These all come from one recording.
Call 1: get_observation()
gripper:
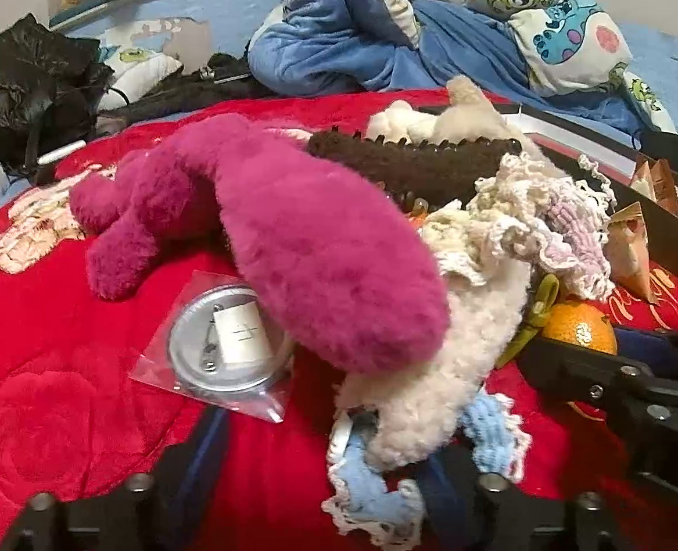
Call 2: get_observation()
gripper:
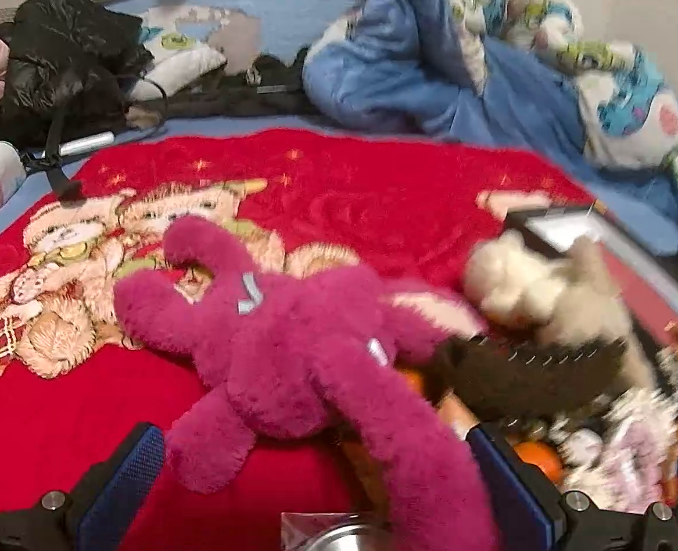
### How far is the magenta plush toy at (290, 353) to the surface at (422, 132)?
73.4cm

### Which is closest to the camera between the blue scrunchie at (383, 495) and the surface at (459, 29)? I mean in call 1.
The blue scrunchie at (383, 495)

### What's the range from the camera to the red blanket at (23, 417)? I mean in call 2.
12.8cm

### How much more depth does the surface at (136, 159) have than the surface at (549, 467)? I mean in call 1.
8.7cm

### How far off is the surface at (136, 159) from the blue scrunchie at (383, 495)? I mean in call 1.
20.4cm

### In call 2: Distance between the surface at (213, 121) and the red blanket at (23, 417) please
75.5cm

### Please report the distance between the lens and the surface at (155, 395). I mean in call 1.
11.2cm

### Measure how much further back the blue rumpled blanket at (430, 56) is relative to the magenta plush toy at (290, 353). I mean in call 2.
54.9cm

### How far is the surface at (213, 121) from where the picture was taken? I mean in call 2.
73.4cm

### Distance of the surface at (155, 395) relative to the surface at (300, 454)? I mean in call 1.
5.9cm

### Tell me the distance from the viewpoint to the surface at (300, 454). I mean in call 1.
9.7cm

